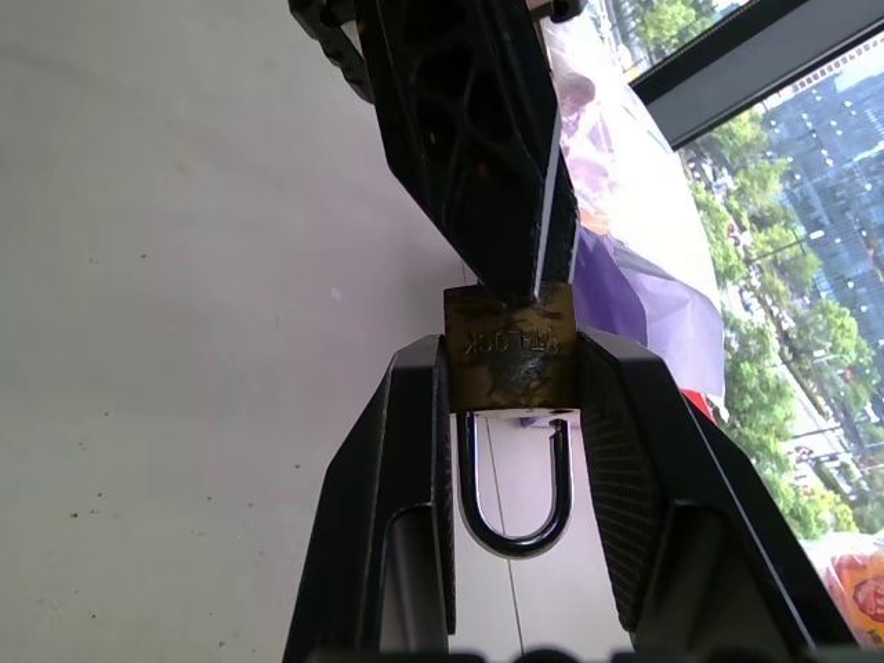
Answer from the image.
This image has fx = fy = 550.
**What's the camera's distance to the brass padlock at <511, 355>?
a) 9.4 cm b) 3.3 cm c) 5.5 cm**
a

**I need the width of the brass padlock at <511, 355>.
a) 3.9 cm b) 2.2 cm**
b

